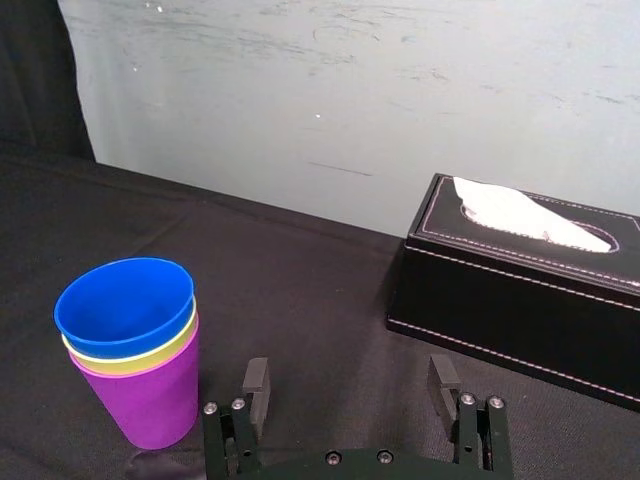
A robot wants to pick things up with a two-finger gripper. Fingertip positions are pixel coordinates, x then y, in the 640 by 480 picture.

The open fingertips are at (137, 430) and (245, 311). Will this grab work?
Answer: No

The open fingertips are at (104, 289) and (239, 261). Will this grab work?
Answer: No

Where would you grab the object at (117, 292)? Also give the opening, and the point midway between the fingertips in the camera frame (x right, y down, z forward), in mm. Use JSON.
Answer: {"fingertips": [[46, 364], [215, 311]], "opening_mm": 85, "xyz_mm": [-99, 48, 210]}

